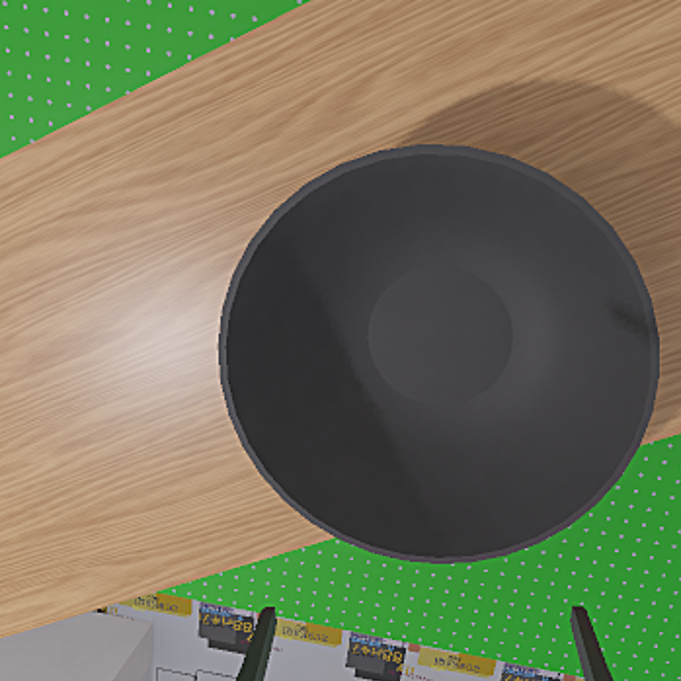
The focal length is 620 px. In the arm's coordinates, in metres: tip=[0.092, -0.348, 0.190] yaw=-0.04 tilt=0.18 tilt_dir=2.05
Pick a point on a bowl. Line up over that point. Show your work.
Bowl: pixel (438, 354)
Going straight down, the gripper lands at: (450, 384)
Offset right in the picture ≈ -0.006 m
Offset up in the picture ≈ 0.014 m
Picture right, in the arm's axes = (cos(yaw), sin(yaw)) = (cos(-0.04), sin(-0.04)) = (0.999, -0.040)
Picture up, in the arm's axes = (-sin(yaw), cos(yaw)) = (0.040, 0.999)
Move = offset right * picture right + offset up * picture up = -0.006 * (0.999, -0.040) + 0.014 * (0.040, 0.999) = (-0.005, 0.014) m
Goal = tip + move = (0.092, -0.348) + (-0.005, 0.014) = (0.087, -0.334) m
Length of the move = sqrt((-0.005)^2 + 0.014^2) = 0.015 m
Lined up before the move (within 0.02 m)? 0.015 < 0.02, so yes
